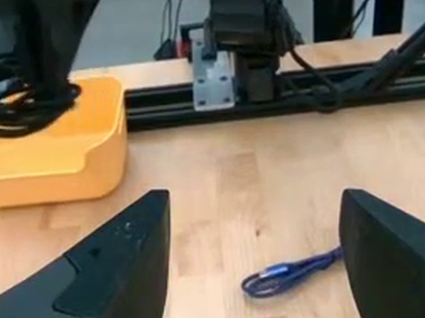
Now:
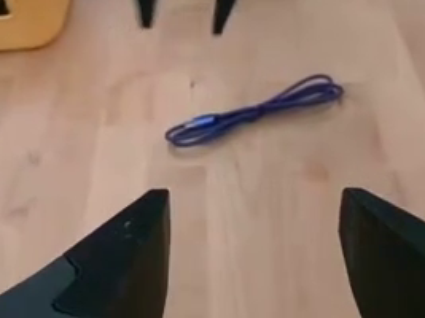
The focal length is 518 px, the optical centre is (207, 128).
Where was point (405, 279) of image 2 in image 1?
on the gripper
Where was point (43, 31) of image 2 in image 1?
[106, 182]
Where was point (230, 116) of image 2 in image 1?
[303, 265]
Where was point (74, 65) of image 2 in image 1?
hidden
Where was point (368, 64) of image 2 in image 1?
[424, 208]
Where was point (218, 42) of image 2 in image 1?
[276, 190]
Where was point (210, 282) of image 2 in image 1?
out of view
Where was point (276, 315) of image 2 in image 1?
out of view
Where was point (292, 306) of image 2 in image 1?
out of view
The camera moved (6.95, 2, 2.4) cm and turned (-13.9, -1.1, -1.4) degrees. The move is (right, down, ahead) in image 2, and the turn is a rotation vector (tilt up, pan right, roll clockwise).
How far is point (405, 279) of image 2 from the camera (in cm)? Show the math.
In image 1: it moves with the camera, so can't triangulate
Depth by eye ≈ 7.7 cm
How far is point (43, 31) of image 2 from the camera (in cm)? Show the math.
In image 1: (106, 182)
Lens distortion: small
Without the rotation = (106, 182) rotated by (13.9, 1.1, 1.4) degrees = (116, 53)
Disparity in x = 116 − 43 = 73 px
Pixels from centre = 116 − 207 = -91 px
Depth = (focal length × move right − pixels from centre × move ahead) ÷ disparity = (518 × 6.95 − (-91) × 2.4) ÷ 73 = (3600.1 − (-218.4)) ÷ 73 = 3818.5 ÷ 73 = 52.3 cm
